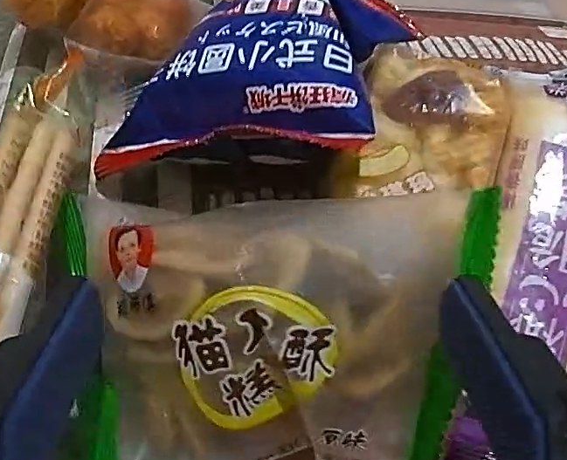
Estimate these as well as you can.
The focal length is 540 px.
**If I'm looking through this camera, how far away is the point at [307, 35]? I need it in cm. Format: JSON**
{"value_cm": 14.3}

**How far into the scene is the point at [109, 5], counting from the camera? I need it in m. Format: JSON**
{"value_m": 0.175}

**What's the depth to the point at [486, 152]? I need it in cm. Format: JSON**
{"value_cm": 14.7}

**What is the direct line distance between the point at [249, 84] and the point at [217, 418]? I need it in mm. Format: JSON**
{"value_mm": 85}

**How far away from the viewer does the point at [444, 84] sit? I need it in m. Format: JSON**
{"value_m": 0.156}

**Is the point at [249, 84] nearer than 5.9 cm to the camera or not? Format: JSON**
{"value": false}

